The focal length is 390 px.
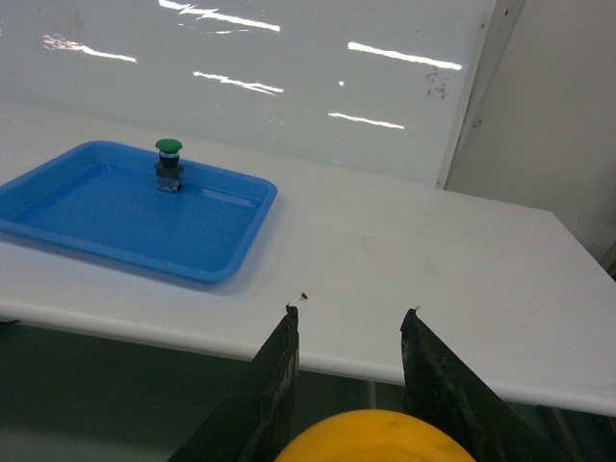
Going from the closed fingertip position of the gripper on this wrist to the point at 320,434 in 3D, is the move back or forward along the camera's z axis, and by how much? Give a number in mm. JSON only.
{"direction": "back", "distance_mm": 35}

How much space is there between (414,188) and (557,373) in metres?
0.438

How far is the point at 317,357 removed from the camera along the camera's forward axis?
1.353 feet

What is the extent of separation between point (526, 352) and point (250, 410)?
1.662 feet

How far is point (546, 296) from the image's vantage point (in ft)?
1.904

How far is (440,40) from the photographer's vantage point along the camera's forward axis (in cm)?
74.7

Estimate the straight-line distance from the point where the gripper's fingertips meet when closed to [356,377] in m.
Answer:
0.345

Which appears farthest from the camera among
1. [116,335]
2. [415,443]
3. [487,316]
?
[487,316]

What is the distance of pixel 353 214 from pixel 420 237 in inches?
4.60

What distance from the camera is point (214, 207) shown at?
59.6cm

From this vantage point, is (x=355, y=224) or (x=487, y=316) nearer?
(x=487, y=316)

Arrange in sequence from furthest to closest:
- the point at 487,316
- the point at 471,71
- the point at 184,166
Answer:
the point at 471,71 → the point at 184,166 → the point at 487,316

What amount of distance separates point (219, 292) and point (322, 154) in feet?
1.494

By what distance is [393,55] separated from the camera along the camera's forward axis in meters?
0.755

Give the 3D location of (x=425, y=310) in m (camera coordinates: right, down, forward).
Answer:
(0.146, 0.087, 0.505)

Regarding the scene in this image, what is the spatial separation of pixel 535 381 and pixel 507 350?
1.72 inches

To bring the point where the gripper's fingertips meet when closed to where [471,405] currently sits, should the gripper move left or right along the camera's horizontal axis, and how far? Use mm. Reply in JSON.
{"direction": "right", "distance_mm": 19}

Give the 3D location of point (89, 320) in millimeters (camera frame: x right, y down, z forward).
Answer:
(-228, 78, 396)

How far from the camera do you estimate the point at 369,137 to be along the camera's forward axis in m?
0.805

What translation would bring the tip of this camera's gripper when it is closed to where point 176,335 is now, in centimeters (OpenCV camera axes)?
(-15.0, 7.2, 30.0)

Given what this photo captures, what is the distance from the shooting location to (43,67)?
2.542 feet

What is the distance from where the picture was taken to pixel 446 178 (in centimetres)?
82.4

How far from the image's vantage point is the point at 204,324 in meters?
0.415

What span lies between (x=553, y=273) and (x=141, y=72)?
84.4 cm

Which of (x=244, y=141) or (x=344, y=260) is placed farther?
(x=244, y=141)

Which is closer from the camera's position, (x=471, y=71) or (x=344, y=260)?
(x=344, y=260)

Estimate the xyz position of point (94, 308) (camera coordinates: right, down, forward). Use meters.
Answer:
(-0.228, 0.068, 0.406)
